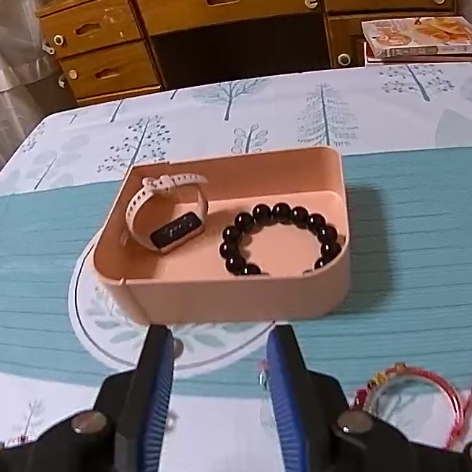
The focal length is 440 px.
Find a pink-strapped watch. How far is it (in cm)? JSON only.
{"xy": [187, 225], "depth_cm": 36.1}
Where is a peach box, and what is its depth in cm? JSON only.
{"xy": [187, 284], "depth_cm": 27.0}
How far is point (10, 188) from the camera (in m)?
0.515
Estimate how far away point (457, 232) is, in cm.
29.4
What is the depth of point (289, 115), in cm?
46.3
